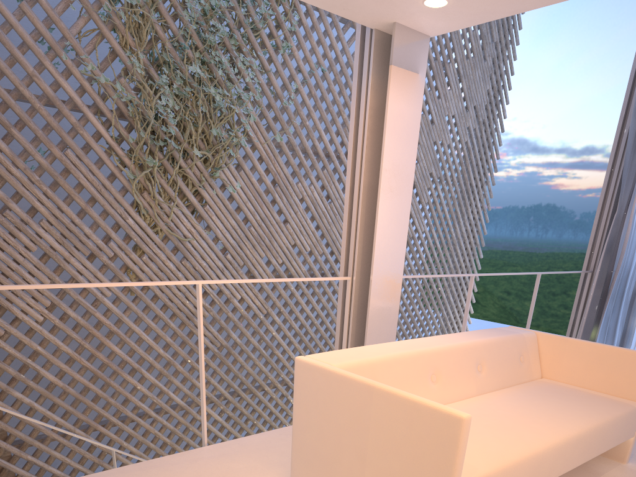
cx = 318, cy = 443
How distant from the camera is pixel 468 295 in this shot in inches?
87.1

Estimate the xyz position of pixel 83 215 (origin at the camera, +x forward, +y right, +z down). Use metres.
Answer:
(2.48, -1.14, -1.11)

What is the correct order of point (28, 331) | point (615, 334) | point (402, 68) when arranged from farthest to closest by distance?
1. point (615, 334)
2. point (28, 331)
3. point (402, 68)

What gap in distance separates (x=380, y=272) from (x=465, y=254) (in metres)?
3.79

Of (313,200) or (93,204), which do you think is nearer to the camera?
(93,204)

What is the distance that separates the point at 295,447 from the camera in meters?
1.32

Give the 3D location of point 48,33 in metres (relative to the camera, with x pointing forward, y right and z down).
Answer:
(2.11, -1.11, -1.70)

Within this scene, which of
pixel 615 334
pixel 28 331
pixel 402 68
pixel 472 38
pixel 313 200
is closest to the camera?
pixel 402 68

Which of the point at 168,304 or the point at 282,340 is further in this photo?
the point at 282,340

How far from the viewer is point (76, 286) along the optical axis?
120 centimetres

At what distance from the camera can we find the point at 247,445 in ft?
5.24

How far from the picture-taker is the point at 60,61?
333cm

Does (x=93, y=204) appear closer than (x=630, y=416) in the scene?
No

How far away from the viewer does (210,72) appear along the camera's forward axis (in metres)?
2.67

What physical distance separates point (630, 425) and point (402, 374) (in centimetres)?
74

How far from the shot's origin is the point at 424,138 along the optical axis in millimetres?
4028

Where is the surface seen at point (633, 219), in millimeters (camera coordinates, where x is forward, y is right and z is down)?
(2673, 1652, -1174)

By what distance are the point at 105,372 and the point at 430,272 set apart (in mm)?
3028

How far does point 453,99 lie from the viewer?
4.14 metres

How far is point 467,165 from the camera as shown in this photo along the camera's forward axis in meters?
4.59

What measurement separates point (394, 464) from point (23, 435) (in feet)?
7.20

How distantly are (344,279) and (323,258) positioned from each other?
376cm

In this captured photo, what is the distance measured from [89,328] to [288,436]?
5.00 feet
